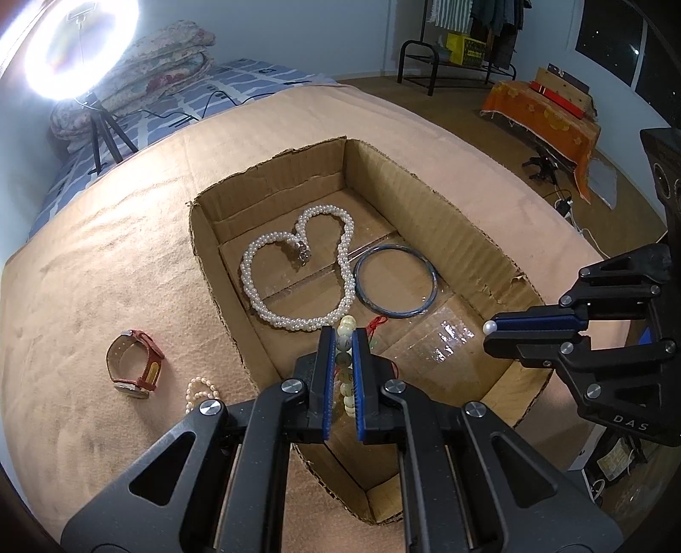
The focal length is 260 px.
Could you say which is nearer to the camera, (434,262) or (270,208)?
(434,262)

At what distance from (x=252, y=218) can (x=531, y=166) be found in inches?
53.55

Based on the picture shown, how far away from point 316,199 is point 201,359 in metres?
0.188

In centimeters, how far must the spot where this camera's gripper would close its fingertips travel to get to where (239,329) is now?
6.4

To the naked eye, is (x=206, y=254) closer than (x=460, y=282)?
Yes

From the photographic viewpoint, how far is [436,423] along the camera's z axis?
6.0 centimetres

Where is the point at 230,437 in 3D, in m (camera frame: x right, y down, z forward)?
(-0.033, 0.051, 0.062)

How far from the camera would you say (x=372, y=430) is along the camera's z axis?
2.55 inches

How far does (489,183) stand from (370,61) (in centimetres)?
196.9

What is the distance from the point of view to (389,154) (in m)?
0.340

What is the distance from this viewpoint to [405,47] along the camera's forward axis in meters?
1.344

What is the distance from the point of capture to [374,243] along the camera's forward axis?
235mm

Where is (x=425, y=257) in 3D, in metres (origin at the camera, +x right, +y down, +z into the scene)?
(0.075, -0.009, 0.226)

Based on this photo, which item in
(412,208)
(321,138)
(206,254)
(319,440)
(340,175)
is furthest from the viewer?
(321,138)

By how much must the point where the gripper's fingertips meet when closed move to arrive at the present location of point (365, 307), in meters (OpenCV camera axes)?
(0.019, -0.004, 0.070)

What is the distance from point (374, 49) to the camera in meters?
1.502

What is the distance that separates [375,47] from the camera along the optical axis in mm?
1489

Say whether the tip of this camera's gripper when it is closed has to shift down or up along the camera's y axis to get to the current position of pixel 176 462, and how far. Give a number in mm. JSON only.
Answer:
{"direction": "down", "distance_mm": 18}

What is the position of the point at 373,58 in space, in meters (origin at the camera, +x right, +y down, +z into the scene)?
(0.255, -1.655, 1.568)

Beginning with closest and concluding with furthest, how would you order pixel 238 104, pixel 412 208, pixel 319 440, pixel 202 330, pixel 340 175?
pixel 319 440 < pixel 202 330 < pixel 412 208 < pixel 340 175 < pixel 238 104

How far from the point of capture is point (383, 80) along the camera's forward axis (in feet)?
5.339

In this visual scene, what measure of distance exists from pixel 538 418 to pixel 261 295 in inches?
10.16

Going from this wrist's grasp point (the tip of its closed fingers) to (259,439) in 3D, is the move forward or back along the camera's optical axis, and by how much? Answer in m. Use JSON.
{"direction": "back", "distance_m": 0.076}

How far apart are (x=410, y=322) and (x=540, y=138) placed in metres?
1.594

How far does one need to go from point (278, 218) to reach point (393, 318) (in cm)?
14.4

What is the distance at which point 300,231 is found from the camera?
8.99 inches

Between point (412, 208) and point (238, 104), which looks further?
point (238, 104)
